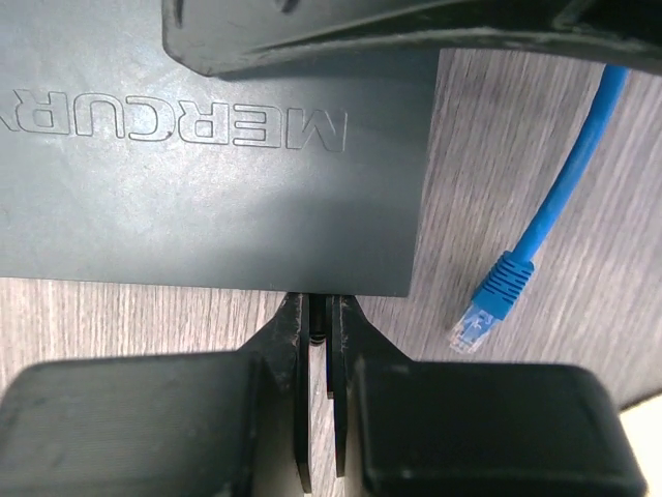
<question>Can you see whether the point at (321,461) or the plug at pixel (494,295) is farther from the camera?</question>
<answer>The point at (321,461).</answer>
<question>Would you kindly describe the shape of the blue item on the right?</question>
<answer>It is long, thin and gently curved, with a blocky end.</answer>
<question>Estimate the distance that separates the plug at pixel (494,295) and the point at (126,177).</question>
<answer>123 mm.</answer>
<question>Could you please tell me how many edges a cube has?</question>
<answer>A cube has twelve edges.</answer>
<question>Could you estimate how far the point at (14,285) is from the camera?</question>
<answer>159 mm.</answer>
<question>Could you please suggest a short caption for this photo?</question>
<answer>Gripper above a tabletop with networking gear</answer>
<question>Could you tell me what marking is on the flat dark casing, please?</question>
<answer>Embossed lettering reading MERCURY, upside down</answer>
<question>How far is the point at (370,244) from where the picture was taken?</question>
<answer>123 mm.</answer>
